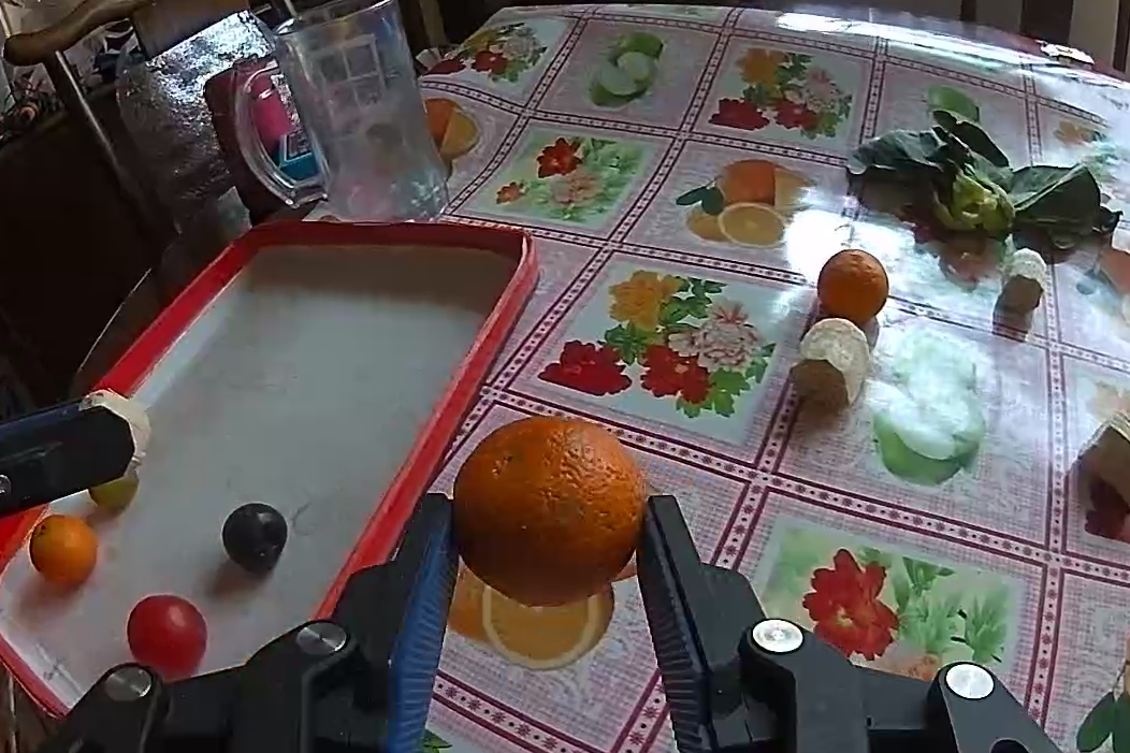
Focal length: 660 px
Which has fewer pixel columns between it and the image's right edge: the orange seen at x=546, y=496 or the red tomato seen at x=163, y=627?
the orange

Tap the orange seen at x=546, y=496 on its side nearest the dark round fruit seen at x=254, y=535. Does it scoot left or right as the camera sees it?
right

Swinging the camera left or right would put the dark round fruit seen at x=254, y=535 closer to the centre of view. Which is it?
left

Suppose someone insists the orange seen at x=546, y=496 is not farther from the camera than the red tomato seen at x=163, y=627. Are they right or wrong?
right

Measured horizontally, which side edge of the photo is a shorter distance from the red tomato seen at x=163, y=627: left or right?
left

